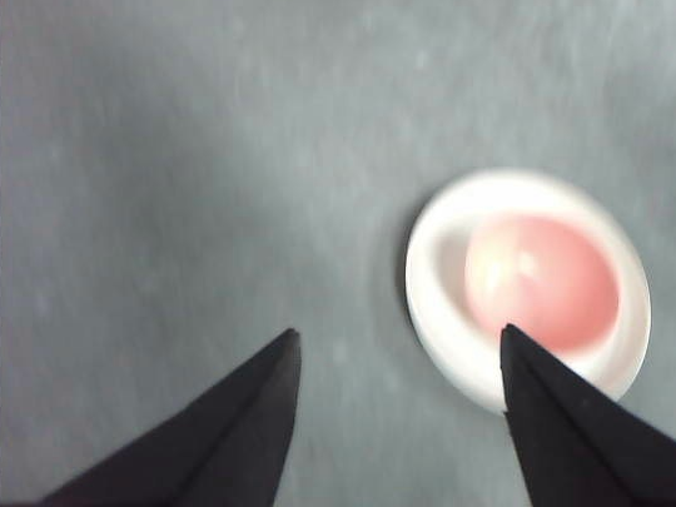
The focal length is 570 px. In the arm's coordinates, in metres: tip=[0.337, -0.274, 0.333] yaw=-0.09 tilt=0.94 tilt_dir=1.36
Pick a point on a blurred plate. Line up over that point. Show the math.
Blurred plate: at (430, 282)
Going straight down, the gripper lands at: (328, 497)
Offset right in the picture ≈ 0.069 m
Offset up in the picture ≈ 0.152 m
Picture right, in the arm's axes = (cos(yaw), sin(yaw)) = (cos(-0.09), sin(-0.09)) = (0.996, -0.090)
Picture up, in the arm's axes = (-sin(yaw), cos(yaw)) = (0.090, 0.996)
Move = offset right * picture right + offset up * picture up = 0.069 * (0.996, -0.090) + 0.152 * (0.090, 0.996) = (0.082, 0.145) m
Goal = tip + move = (0.337, -0.274) + (0.082, 0.145) = (0.419, -0.129) m
Length of the move = sqrt(0.082^2 + 0.145^2) = 0.167 m
Already lined up (within 0.02 m)? 0.167 >= 0.02, so no
